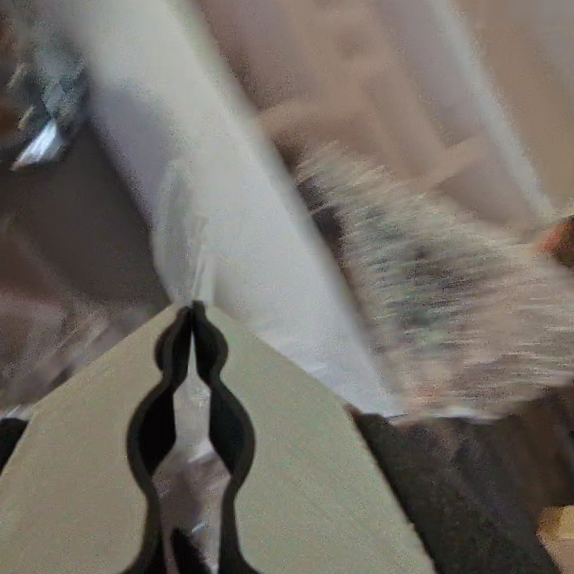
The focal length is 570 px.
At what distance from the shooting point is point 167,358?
0.110 m

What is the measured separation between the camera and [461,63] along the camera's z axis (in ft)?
1.555

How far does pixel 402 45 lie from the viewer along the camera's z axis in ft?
1.482

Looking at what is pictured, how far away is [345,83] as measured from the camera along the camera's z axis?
1.151 feet

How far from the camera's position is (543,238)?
462 mm

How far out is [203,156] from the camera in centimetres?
26.7
